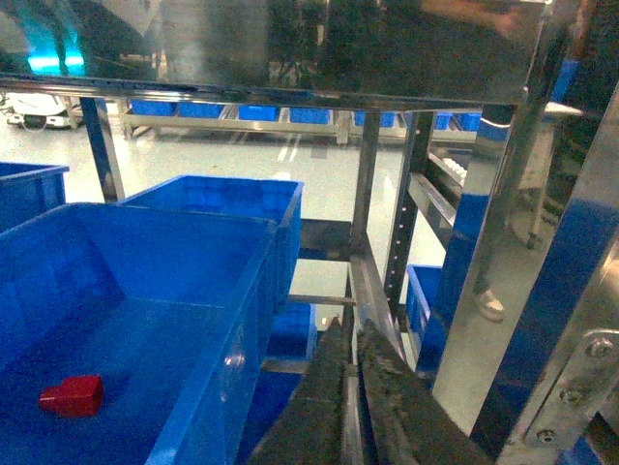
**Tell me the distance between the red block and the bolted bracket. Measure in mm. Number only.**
481

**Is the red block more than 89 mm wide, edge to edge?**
No

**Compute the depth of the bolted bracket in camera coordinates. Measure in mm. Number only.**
268

